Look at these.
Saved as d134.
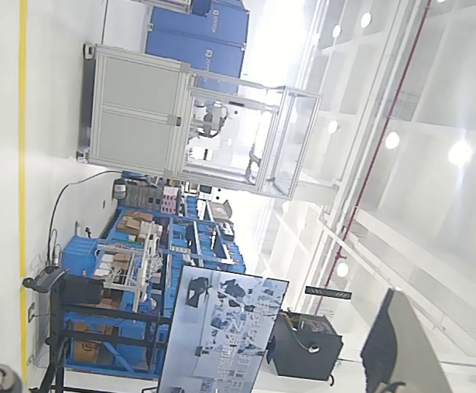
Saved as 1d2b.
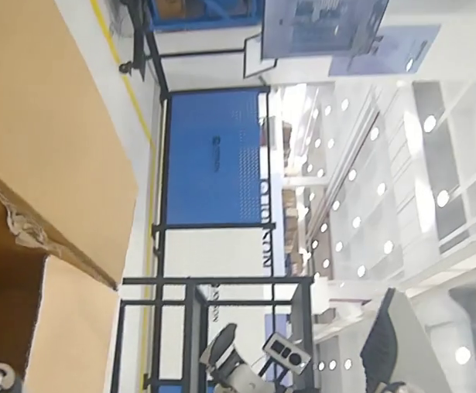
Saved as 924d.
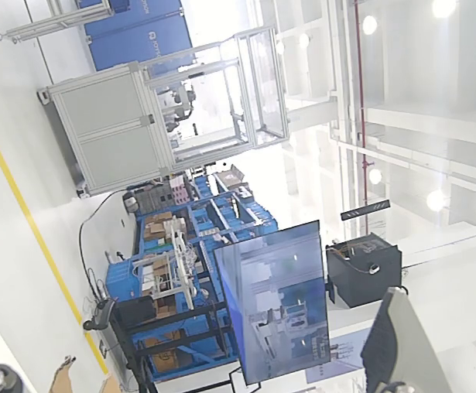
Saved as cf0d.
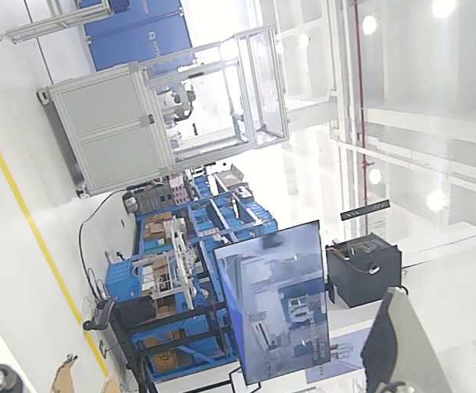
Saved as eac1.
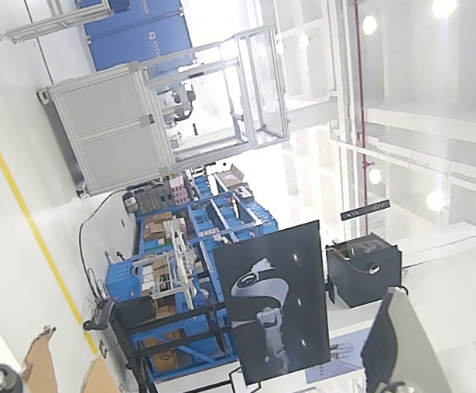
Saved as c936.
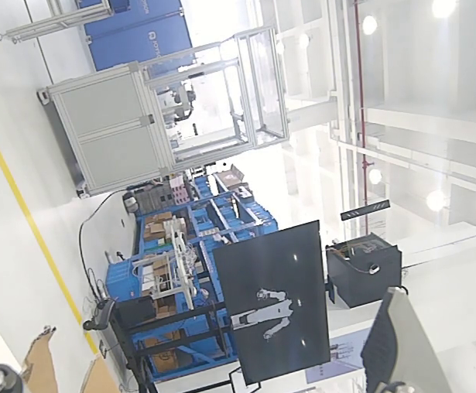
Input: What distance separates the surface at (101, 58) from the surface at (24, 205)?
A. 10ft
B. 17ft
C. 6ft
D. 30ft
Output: B. 17ft
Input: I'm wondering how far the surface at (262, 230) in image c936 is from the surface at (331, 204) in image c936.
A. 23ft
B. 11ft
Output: B. 11ft
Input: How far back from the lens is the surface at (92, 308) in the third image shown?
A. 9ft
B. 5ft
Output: A. 9ft
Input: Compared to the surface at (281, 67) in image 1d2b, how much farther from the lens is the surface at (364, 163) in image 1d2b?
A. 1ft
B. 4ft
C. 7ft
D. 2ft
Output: C. 7ft
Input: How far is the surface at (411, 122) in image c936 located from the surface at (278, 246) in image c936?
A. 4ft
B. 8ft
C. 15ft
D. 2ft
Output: C. 15ft
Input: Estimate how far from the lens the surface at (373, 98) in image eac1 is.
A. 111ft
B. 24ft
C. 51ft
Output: B. 24ft
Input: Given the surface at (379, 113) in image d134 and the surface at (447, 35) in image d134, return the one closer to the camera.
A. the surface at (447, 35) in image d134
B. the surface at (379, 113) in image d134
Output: A. the surface at (447, 35) in image d134
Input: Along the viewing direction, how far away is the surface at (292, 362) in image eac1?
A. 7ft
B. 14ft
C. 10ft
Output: C. 10ft
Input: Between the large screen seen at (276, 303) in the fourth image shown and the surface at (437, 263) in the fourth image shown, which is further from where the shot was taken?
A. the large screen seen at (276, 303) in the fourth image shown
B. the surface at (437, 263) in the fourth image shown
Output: B. the surface at (437, 263) in the fourth image shown
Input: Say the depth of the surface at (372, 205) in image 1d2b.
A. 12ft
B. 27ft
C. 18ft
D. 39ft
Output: C. 18ft
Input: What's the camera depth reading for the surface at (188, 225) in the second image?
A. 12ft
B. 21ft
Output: A. 12ft
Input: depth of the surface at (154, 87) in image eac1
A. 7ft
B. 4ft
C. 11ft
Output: C. 11ft
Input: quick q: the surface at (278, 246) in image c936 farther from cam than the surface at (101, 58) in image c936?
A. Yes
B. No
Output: B. No
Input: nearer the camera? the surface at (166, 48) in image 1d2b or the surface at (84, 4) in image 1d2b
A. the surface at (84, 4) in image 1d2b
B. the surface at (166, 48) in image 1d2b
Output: A. the surface at (84, 4) in image 1d2b
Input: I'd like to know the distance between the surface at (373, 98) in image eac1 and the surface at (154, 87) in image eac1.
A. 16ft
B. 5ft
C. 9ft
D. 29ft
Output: A. 16ft
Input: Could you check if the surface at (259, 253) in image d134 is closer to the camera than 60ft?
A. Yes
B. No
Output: A. Yes
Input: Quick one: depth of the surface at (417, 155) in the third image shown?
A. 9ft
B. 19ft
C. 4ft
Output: B. 19ft
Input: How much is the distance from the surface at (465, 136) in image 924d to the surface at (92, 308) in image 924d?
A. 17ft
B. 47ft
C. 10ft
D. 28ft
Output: A. 17ft
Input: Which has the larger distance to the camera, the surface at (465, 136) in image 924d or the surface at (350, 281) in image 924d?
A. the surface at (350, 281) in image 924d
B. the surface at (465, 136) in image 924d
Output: B. the surface at (465, 136) in image 924d
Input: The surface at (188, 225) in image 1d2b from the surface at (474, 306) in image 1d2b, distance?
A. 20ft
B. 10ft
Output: B. 10ft
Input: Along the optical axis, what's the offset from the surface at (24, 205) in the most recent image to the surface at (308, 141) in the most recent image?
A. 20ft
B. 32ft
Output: A. 20ft
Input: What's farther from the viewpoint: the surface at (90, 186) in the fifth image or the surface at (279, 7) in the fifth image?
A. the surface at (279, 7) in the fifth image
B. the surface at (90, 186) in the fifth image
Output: A. the surface at (279, 7) in the fifth image
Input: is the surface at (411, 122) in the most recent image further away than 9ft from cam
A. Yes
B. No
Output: A. Yes
